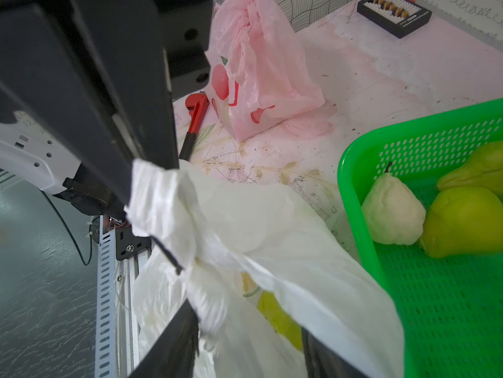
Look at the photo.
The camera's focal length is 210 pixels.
[INFO] the green basket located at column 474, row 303 side relative to gripper (left/right): right
[INFO] the green basket forward distance from tips along the gripper's axis (centimeters): 10.2
